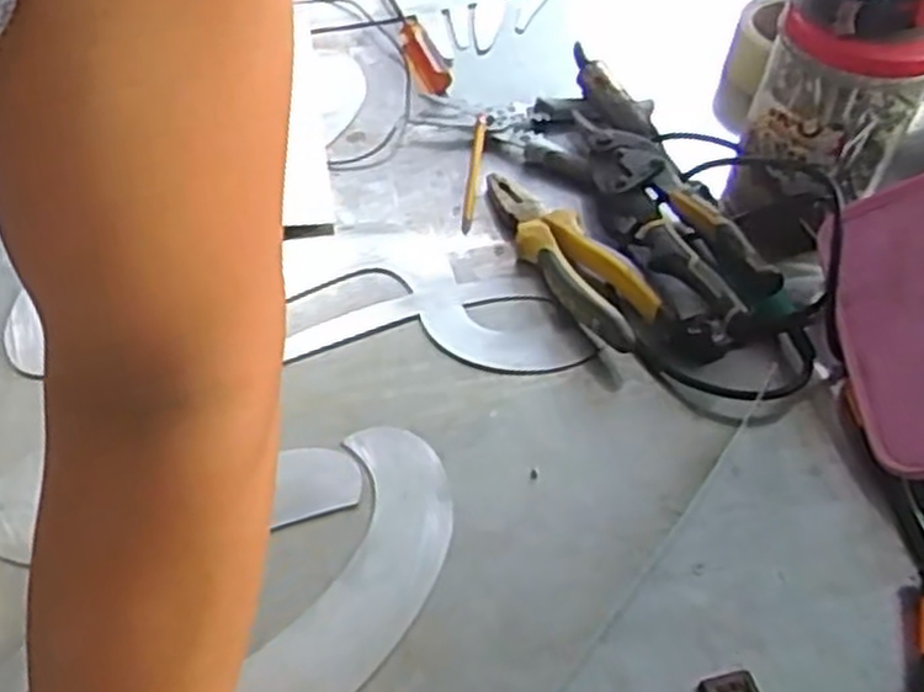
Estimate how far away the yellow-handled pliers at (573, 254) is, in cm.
67.7
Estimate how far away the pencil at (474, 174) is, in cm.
74.6
